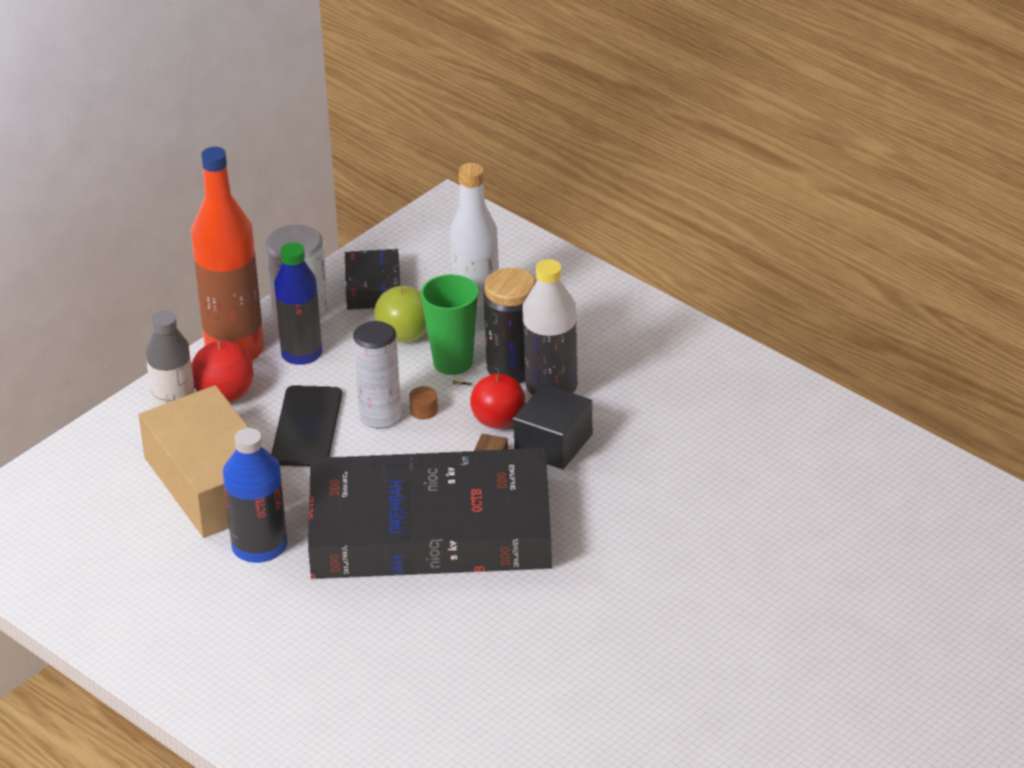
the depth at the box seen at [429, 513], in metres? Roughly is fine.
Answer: Somewhere near 3.7 m.
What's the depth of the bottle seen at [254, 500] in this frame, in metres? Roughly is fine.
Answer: About 3.7 m from the camera.
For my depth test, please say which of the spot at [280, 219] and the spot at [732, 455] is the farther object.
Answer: The spot at [280, 219] is farther.
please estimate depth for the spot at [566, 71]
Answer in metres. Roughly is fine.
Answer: 5.7 m.
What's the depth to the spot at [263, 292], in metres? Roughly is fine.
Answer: The depth is 4.5 m.
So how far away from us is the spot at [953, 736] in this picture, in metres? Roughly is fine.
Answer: The spot at [953, 736] sits about 3.5 m away.
